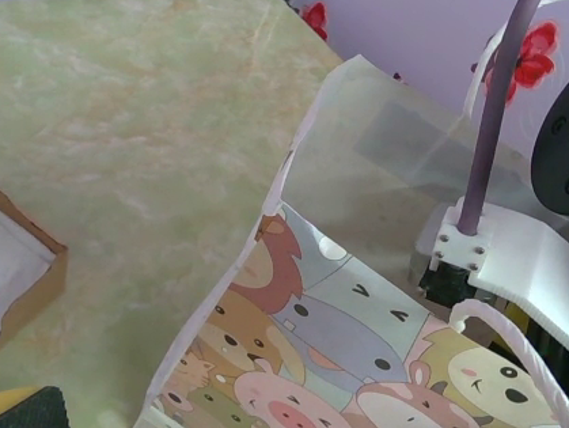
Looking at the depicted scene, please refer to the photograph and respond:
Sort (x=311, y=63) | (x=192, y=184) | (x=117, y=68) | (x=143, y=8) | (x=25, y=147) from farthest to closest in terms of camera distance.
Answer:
1. (x=311, y=63)
2. (x=143, y=8)
3. (x=117, y=68)
4. (x=192, y=184)
5. (x=25, y=147)

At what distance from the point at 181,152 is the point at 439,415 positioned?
39.6 centimetres

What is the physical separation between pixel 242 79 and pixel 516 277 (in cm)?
49.2

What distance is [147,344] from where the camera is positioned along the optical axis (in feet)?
1.35

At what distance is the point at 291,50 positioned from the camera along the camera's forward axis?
2.358 ft

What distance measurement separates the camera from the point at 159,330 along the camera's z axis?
1.380 ft

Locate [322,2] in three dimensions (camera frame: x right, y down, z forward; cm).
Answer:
(6.0, -32.9, 82.7)

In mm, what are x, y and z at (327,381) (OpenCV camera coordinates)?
(18, 71, 224)

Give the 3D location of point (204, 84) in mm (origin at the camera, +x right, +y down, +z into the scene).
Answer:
(-90, -146, 611)

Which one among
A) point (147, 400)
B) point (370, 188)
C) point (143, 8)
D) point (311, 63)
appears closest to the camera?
point (370, 188)

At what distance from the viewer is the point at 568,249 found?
0.23 m

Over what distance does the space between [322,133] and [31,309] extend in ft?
0.82

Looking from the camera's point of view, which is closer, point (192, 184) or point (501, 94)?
point (501, 94)

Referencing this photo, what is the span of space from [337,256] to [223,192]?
1.184 ft

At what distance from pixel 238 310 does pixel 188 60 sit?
468 mm

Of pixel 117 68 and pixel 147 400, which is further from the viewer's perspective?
pixel 117 68

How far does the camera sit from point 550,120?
0.540ft

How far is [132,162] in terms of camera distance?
509 mm

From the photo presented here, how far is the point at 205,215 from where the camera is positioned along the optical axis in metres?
0.50

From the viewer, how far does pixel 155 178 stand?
50.7 cm

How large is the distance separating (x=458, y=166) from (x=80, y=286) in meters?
0.30

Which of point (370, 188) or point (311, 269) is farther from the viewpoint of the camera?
point (370, 188)

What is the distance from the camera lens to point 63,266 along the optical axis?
0.38 meters
